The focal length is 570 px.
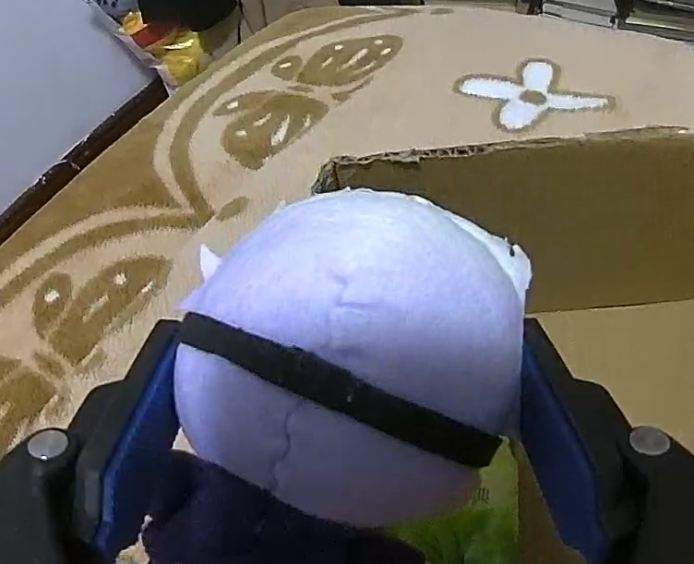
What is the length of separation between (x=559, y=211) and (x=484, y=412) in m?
0.129

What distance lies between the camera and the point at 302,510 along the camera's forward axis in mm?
95

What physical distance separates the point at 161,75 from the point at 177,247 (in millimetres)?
957

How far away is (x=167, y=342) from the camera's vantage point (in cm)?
10.4

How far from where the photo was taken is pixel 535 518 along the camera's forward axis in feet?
0.682

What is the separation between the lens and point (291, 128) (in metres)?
0.420

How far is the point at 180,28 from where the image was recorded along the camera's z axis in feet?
3.372

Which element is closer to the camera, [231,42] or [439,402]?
[439,402]

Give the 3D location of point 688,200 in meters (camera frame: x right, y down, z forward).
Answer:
(0.132, -0.026, 0.190)

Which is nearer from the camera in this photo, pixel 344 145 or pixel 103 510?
pixel 103 510

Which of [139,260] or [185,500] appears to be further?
[139,260]

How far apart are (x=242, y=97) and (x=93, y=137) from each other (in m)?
0.870

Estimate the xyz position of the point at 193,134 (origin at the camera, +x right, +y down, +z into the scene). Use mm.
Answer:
(-125, -117, 439)

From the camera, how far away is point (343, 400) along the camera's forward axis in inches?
3.42

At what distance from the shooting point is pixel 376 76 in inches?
17.07

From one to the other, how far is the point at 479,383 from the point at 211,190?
32.4 centimetres

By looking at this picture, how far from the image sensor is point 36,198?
1.092 meters

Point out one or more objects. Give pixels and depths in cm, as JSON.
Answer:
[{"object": "plush doll", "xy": [345, 346], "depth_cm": 9.0}, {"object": "open cardboard box", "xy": [615, 209], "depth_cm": 19.7}]
